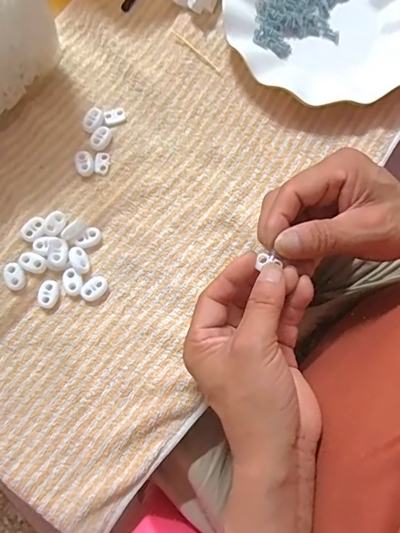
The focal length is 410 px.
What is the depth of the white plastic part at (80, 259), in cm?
33.0
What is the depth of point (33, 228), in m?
0.333
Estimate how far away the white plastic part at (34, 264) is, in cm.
33.2
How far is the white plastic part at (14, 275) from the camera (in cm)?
33.0
